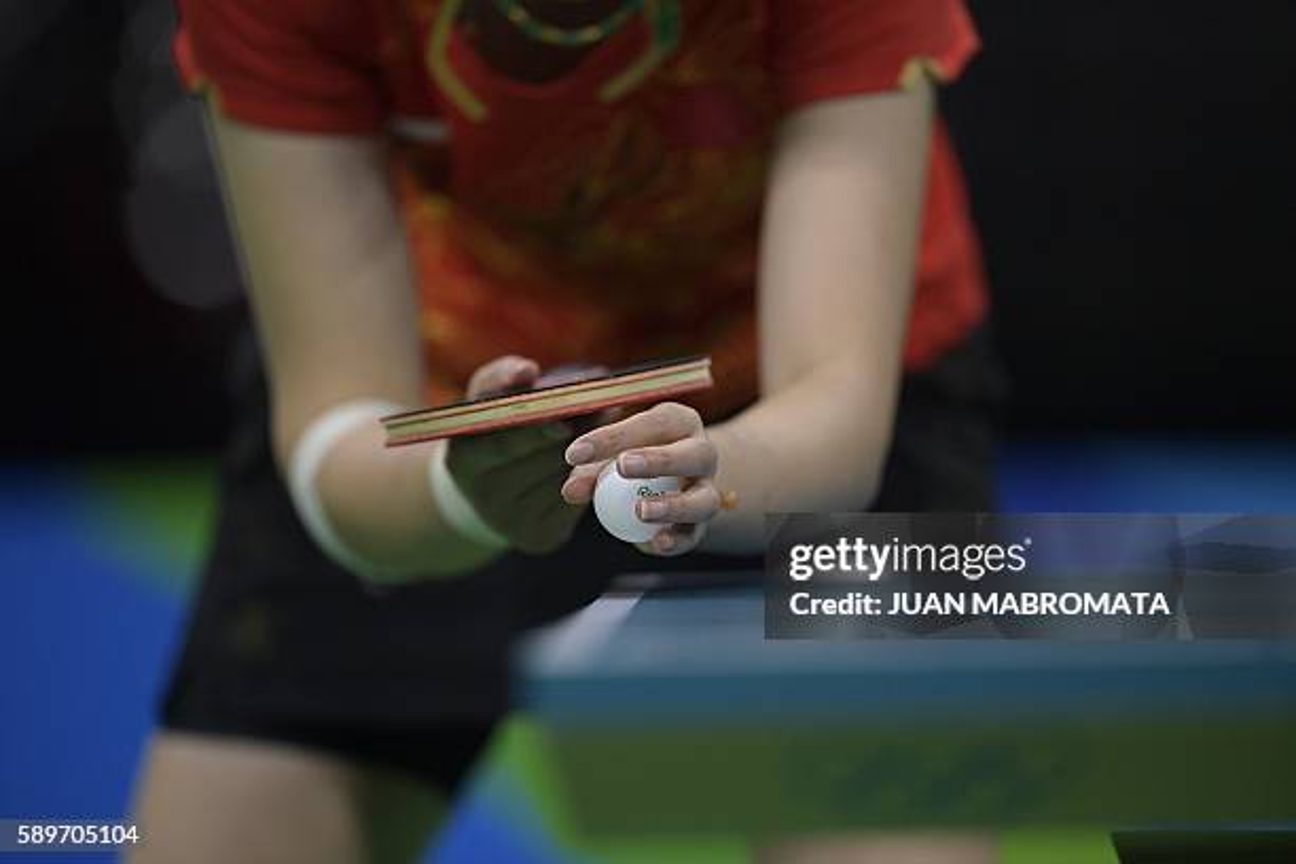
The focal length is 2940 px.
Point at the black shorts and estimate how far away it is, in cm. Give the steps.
Pixel: (456, 627)
Endpoints: (170, 685), (990, 443)
Span in pixels = √((990 − 170)² + (685 − 443)²) = 855 px
Physical span ≈ 49.6 cm
Distance = focal length × physical span / span in pixels = 2940 × 49.6 / 855 = 170.6 cm
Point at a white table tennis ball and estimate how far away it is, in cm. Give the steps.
Pixel: (625, 500)
Endpoints: (600, 522), (676, 477)
Span in pixels = √((676 − 600)² + (522 − 477)²) = 88 px
Physical span ≈ 3.9 cm
Distance = focal length × physical span / span in pixels = 2940 × 3.9 / 88 = 130.3 cm
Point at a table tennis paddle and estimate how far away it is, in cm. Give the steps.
Pixel: (549, 403)
Endpoints: (388, 433), (710, 369)
Span in pixels = √((710 − 388)² + (433 − 369)²) = 328 px
Physical span ≈ 14.6 cm
Distance = focal length × physical span / span in pixels = 2940 × 14.6 / 328 = 130.9 cm
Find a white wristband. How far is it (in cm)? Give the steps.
Pixel: (310, 475)
Endpoints: (331, 558), (335, 405)
Span in pixels = √((335 − 331)² + (558 − 405)²) = 153 px
Physical span ≈ 8.1 cm
Distance = focal length × physical span / span in pixels = 2940 × 8.1 / 153 = 155.6 cm
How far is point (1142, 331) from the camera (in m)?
1.870
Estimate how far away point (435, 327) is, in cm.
167.4
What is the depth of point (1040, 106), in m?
1.866
